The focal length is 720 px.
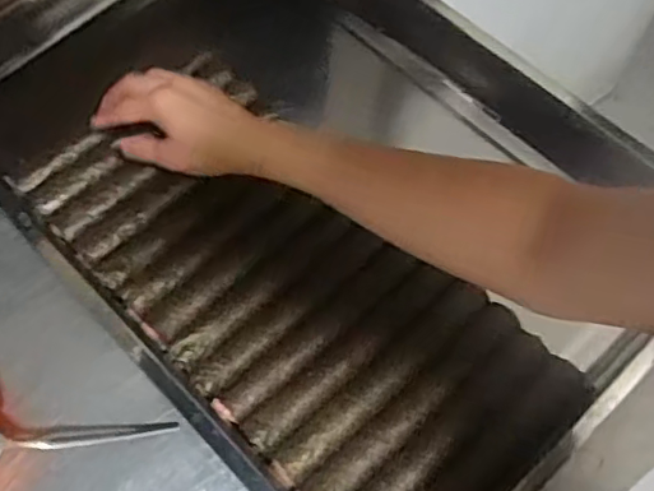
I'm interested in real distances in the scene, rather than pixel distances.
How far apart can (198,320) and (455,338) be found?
0.19 metres

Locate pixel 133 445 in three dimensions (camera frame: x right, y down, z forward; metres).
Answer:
(-0.142, 0.147, 0.516)

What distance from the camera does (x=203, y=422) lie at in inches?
18.64

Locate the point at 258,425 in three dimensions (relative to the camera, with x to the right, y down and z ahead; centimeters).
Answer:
(-4.9, 12.6, 49.8)

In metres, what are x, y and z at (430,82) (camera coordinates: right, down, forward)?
(0.092, -0.145, 0.660)

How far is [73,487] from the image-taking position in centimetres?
50.6

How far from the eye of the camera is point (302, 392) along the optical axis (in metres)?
0.51

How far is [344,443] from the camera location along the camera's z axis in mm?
493

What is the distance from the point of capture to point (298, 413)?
0.50 m

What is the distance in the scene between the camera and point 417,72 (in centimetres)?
66.0

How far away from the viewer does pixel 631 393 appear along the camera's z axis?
1.598 feet

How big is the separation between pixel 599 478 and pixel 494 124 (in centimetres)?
30.0

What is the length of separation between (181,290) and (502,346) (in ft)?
0.80

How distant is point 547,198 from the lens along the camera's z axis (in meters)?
0.40

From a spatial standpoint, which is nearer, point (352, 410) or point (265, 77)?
point (352, 410)

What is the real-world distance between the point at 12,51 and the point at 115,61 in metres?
0.09

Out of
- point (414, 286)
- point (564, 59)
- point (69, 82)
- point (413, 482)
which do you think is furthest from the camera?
point (564, 59)

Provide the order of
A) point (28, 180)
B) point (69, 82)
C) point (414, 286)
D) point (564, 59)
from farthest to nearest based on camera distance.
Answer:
point (564, 59) → point (69, 82) → point (28, 180) → point (414, 286)

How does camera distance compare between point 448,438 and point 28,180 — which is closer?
point 448,438

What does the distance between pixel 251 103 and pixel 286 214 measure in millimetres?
117

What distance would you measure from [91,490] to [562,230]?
1.202ft

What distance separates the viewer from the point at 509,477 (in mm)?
485

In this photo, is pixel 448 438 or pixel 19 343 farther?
pixel 19 343
